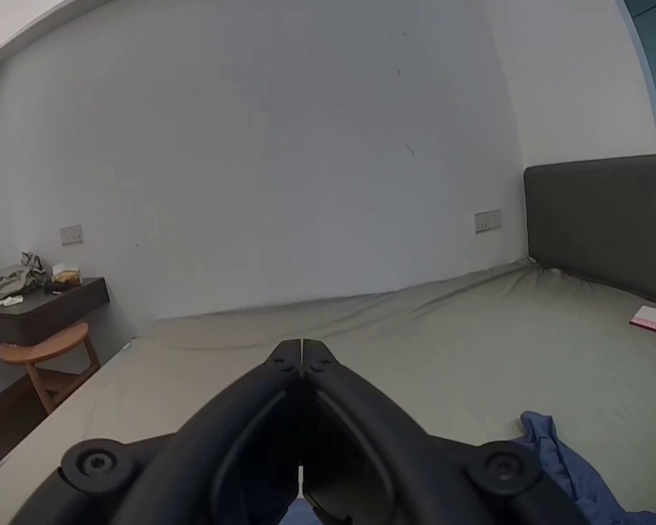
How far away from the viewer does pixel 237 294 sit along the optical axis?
134.9cm

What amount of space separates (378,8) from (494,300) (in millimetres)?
1473

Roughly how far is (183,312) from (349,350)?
0.870 meters

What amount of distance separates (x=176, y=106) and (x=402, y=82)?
1084mm

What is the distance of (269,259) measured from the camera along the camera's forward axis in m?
1.327

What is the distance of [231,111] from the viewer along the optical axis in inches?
45.93

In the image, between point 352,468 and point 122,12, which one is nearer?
point 352,468

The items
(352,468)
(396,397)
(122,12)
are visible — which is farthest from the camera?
(122,12)

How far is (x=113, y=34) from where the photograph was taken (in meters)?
0.983

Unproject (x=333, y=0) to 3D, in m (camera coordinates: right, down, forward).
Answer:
(0.058, -1.281, 1.079)

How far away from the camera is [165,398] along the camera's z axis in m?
0.727

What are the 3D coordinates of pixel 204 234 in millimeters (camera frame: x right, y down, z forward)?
(-560, -119, 1275)

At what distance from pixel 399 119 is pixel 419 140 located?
13.6 centimetres

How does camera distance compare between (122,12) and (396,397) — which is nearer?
(396,397)

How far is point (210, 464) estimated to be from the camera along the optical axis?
0.054 m

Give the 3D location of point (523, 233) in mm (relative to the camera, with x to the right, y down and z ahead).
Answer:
(1082, -118, 1427)

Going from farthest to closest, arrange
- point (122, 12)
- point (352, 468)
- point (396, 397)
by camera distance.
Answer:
point (122, 12) → point (396, 397) → point (352, 468)

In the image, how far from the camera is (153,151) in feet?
3.824

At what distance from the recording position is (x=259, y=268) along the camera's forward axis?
4.370 feet

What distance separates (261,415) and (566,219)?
59.88 inches

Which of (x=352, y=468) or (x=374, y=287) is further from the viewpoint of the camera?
(x=374, y=287)

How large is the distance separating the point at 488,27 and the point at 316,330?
5.981 ft

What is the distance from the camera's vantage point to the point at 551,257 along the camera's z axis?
4.042ft
